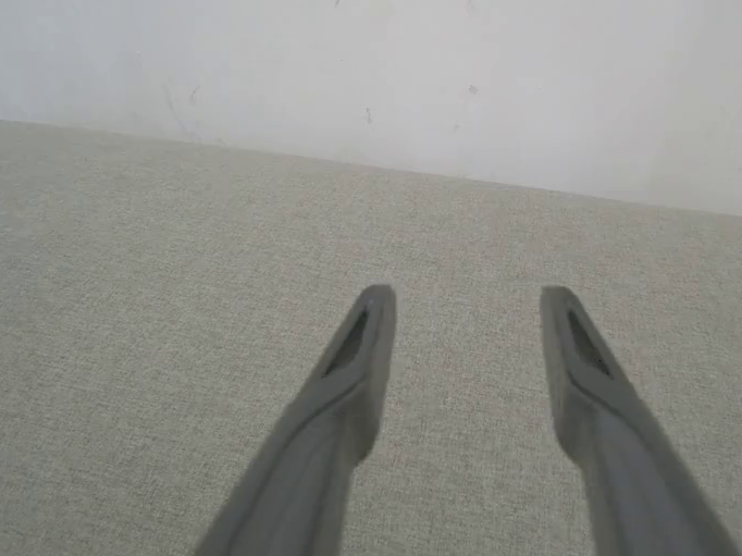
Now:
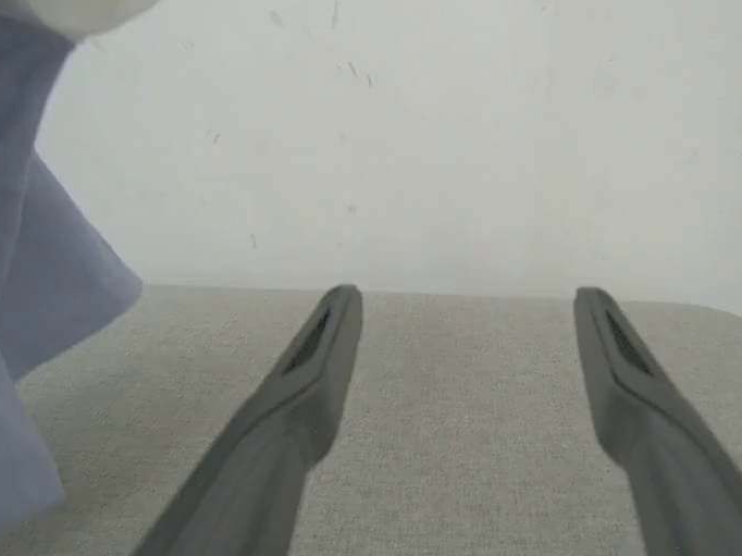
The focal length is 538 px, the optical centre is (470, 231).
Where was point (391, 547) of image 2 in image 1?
[535, 457]
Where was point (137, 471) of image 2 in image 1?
[284, 345]
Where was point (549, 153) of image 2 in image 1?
[704, 45]
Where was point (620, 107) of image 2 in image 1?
out of view
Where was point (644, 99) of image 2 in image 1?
out of view
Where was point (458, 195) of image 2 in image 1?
[590, 84]
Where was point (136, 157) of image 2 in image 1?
[257, 16]
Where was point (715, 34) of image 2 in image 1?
out of view
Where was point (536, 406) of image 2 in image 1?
[679, 329]
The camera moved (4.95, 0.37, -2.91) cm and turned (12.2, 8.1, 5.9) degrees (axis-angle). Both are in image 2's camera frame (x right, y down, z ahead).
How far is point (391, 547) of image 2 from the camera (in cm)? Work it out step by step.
Same point in image 1: (535, 457)
Lens distortion: small
Corrected for the turn = (535, 457) rotated by (-12.2, -8.1, -5.9) degrees = (493, 599)
Disparity in x = 493 - 391 = 102 px
Pixels from centre = 493 - 470 = 23 px
Depth = (focal length × move right - pixels from centre × move ahead) / disparity = (538 × 4.95 - 23 × (-2.91)) / 102 = (2663.1 - (-66.93)) / 102 = 2730.03 / 102 = 26.8 cm
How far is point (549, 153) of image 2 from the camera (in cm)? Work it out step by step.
Same point in image 1: (704, 45)
Lens distortion: small
Corrected for the turn = (704, 45) rotated by (-12.2, -8.1, -5.9) degrees = (596, 155)
Disparity in x = 596 - 549 = 47 px
Pixels from centre = 596 - 470 = 126 px
Depth = (focal length × move right - pixels from centre × move ahead) / disparity = (538 × 4.95 - 126 × (-2.91)) / 47 = (2663.1 - (-366.66)) / 47 = 3029.76 / 47 = 64.5 cm
